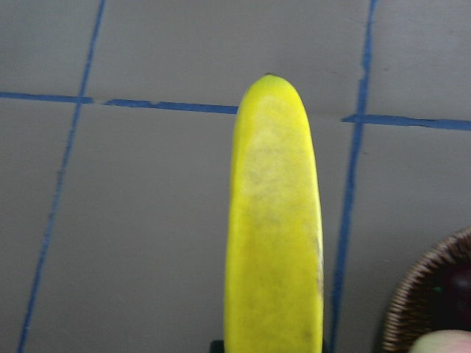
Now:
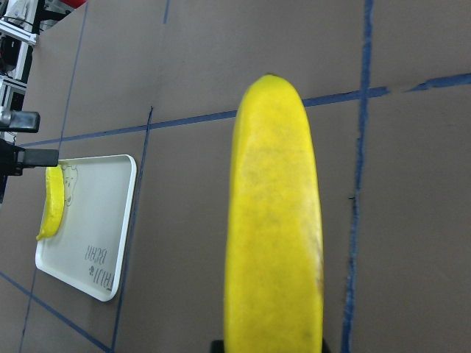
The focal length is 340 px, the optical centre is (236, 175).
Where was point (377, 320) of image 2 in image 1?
[59, 255]
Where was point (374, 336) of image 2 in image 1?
[55, 265]
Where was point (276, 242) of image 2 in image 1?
moved
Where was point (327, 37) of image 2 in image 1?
[69, 51]
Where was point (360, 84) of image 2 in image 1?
[80, 92]
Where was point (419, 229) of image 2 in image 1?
[90, 196]
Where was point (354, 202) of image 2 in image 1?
[61, 176]
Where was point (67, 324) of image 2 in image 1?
out of view
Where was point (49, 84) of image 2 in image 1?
out of view
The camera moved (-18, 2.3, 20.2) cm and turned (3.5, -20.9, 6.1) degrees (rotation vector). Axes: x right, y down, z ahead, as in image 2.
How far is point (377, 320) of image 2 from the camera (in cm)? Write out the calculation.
Match in image 1: (59, 255)
Lens distortion: small
Corrected for the turn = (59, 255) rotated by (-3.5, 20.9, -6.1) degrees = (204, 278)
Parallax in x = 204 − 377 = -173 px
Pixels from centre = 204 − 236 = -32 px
Depth = (focal length × move right − pixels from centre × move ahead) / parallax = (340 × (-18) − (-32) × 20.2) / (-173) = (-6120 − (-646.4)) / (-173) = -5473.6 / (-173) = 31.6 cm
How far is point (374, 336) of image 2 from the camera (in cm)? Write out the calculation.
Match in image 1: (55, 265)
Lens distortion: small
Corrected for the turn = (55, 265) rotated by (-3.5, 20.9, -6.1) degrees = (202, 288)
Parallax in x = 202 − 374 = -172 px
Pixels from centre = 202 − 236 = -34 px
Depth = (focal length × move right − pixels from centre × move ahead) / parallax = (340 × (-18) − (-34) × 20.2) / (-172) = (-6120 − (-686.8)) / (-172) = -5433.2 / (-172) = 31.6 cm
